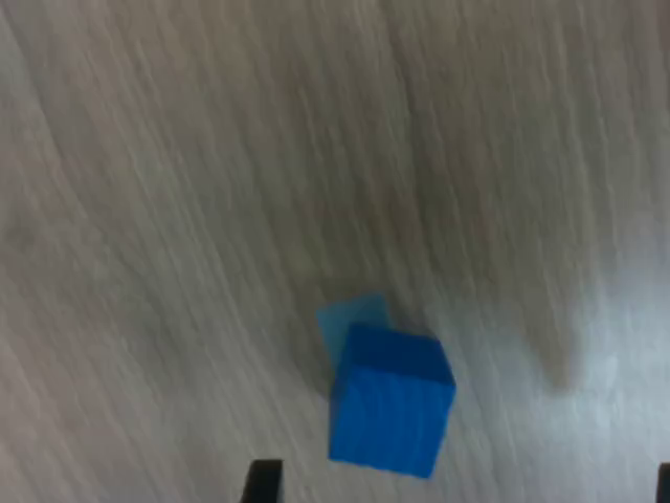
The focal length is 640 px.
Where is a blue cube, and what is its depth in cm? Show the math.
Location: (394, 388)
Edges: (378, 467), (405, 334)
Apparent size = √((405 - 378)² + (467 - 334)²) = 136 px
Actual size ≈ 3.4 cm
Distance = focal length × actual size / apparent size = 640 × 3.4 / 136 = 16.0 cm
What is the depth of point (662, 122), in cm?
15.5
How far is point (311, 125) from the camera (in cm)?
15.6
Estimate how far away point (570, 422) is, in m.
0.18
